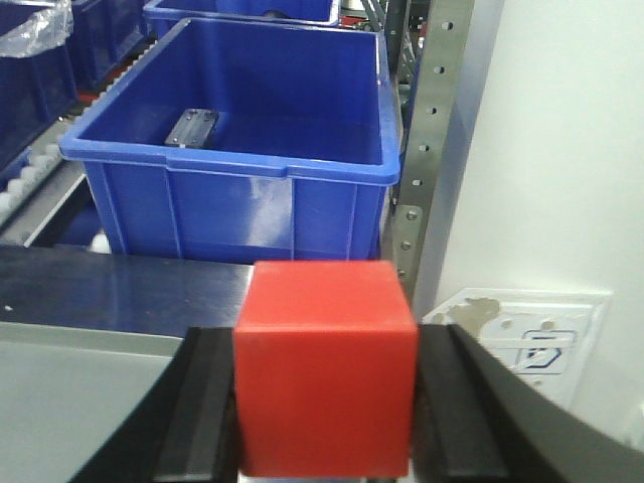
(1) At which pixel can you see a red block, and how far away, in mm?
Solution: x=327, y=341, 90 mm
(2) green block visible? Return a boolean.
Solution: false
